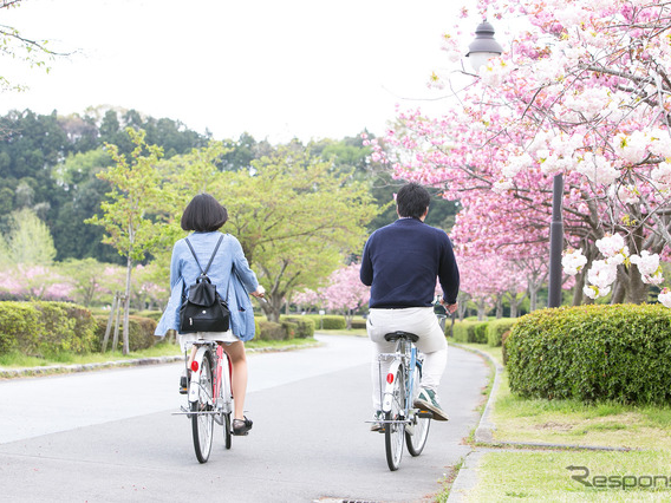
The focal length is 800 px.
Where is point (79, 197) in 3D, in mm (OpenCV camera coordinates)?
(-25300, -5318, 79388)

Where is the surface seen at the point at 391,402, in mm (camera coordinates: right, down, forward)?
(369, 989, 5265)

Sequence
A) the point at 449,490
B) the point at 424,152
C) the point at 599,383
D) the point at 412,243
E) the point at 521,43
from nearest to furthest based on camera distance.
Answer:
the point at 449,490, the point at 412,243, the point at 599,383, the point at 521,43, the point at 424,152

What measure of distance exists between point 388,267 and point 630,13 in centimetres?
726

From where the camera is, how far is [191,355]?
553 cm

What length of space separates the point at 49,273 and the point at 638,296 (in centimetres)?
5237

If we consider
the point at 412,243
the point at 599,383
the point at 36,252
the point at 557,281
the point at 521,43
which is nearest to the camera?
the point at 412,243

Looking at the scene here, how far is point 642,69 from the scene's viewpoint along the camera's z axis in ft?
22.3

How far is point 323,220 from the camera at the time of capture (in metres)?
29.9

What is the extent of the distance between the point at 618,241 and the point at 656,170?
0.59m

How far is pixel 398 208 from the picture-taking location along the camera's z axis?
19.2 feet

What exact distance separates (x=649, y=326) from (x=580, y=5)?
312 cm

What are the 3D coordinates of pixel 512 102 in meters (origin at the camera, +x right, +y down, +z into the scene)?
(2.77, -2.34, 12.55)

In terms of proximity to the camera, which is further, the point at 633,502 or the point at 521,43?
the point at 521,43

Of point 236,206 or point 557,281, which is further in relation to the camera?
point 236,206

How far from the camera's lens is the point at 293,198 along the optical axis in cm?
2958

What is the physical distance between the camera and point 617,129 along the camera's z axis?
626cm

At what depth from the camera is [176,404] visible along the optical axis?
9.07 m

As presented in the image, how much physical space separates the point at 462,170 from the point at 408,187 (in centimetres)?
963

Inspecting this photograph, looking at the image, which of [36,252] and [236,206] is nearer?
[236,206]

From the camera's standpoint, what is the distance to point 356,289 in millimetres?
64058

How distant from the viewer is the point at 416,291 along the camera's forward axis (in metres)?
5.47

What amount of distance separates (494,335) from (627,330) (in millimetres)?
22280
